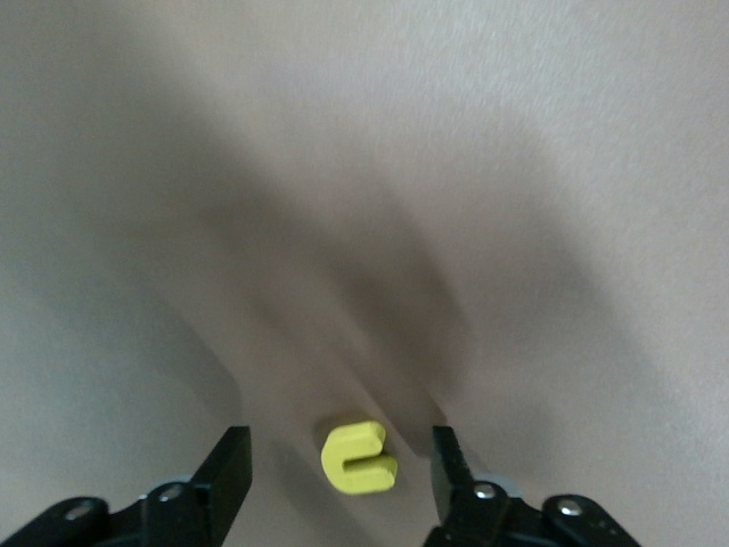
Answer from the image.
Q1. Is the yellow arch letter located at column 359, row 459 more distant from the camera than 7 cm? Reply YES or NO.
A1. YES

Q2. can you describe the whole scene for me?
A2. a small yellow piece with a slot cut into it, a bit like a curved letter, sits on a plain pale surface. two black gripper fingers with screws in them reach in from the bottom corners, one on either side of it. soft shadows spread across the surface, and nothing else is lying around.

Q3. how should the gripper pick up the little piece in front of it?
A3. close both jaws gently on its sides

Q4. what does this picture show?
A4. a black two-fingered gripper over a plain light surface, with a small yellow letter-like piece between its fingers.

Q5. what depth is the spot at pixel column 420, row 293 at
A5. about 14.0 cm

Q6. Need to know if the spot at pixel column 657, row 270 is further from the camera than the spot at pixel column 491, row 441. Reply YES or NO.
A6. NO

